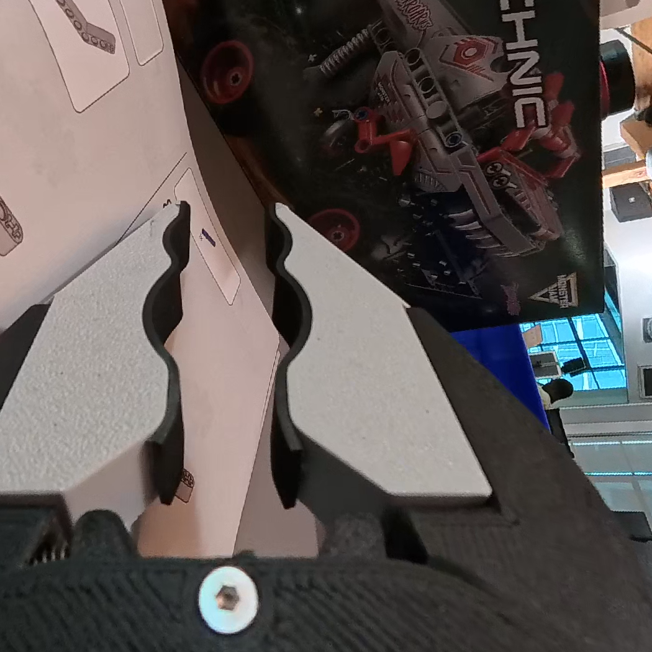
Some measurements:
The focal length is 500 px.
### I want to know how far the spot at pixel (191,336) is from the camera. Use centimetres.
16.0

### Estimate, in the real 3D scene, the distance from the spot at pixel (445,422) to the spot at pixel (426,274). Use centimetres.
20.3

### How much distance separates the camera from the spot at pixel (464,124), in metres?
0.203

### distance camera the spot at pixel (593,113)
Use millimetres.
202

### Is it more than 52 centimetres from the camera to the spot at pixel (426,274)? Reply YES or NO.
NO

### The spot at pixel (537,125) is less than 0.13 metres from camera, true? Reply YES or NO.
NO

